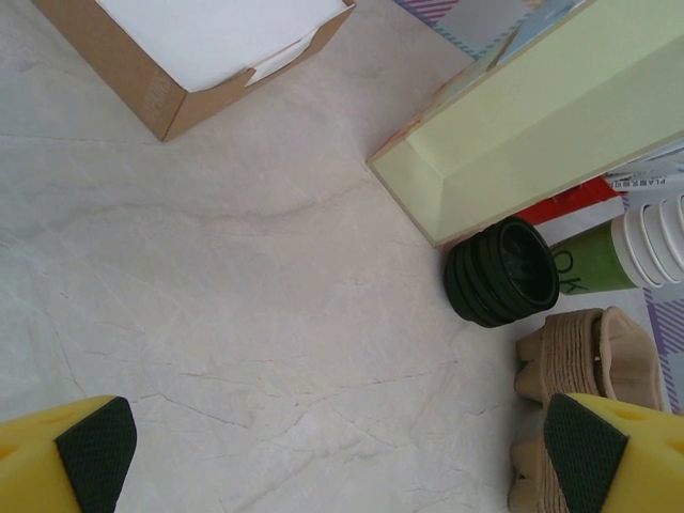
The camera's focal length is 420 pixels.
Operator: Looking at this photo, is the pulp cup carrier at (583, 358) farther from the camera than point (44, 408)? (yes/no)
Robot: yes
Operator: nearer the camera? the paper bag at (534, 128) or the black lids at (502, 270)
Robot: The paper bag is the nearer one.
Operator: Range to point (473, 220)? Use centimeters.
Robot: 37.0 centimeters, roughly.
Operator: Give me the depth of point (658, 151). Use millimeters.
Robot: Depth: 373 millimeters.
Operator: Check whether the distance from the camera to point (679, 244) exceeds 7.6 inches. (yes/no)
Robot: yes
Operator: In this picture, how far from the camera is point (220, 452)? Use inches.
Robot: Maybe 10.0 inches.
